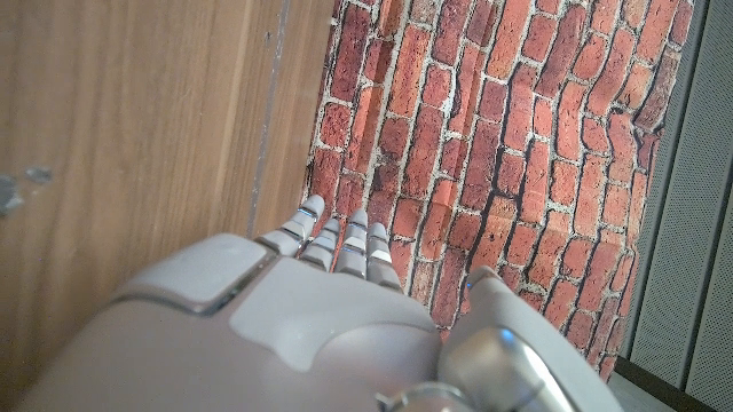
<question>What's the depth to the counter seen at (139, 126)? No need to be exact. Reply in plain English.</question>
<answer>Depth: 13 centimetres.</answer>
<question>Quick one: depth of point (632, 355)? No need to be exact. Reply in plain English.</question>
<answer>Around 119 centimetres.</answer>
<question>Can you estimate how far point (625, 353) is from the counter seen at (139, 126)? No need to be exact. Reply in plain English.</question>
<answer>About 184 centimetres, straight-line.</answer>
<question>Distance from camera: which is greater, point (518, 267) or point (625, 353)? Reply in plain English.</question>
<answer>Point (625, 353) sits farther back.</answer>
<question>Estimate the real-world distance between point (525, 44) and point (473, 182). No need to be exact. Reply in plain English.</question>
<answer>Straight line: 31 centimetres.</answer>
